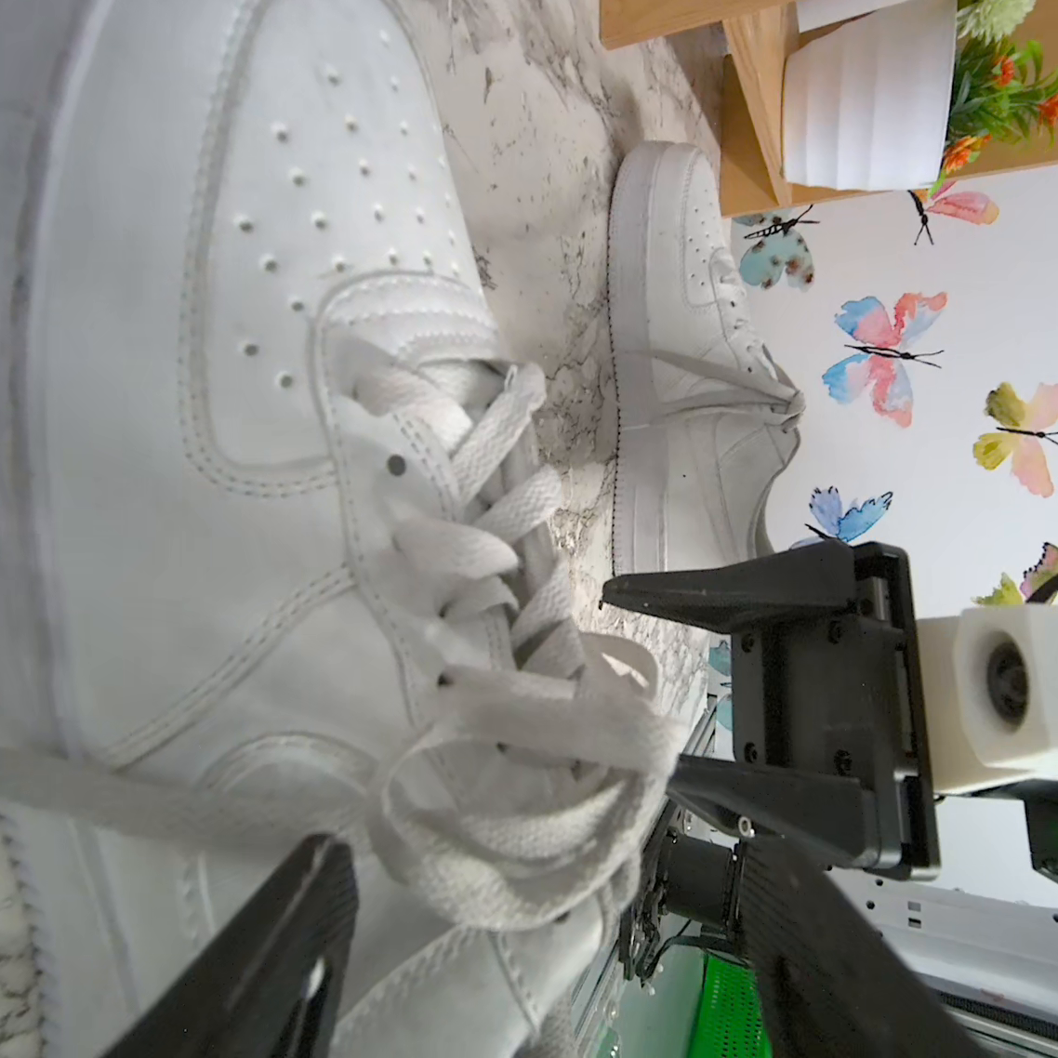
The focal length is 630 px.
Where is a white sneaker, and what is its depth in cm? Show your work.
Pixel: (709, 404)
Edge pixels: (615, 357), (767, 355)
Apparent size = √((767 − 615)² + (357 − 355)²) = 152 px
True size ≈ 9.4 cm
Distance = focal length × true size ÷ apparent size = 630 × 9.4 ÷ 152 = 39.0 cm
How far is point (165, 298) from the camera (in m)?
0.095
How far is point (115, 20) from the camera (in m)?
0.093
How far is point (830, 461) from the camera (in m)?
0.789
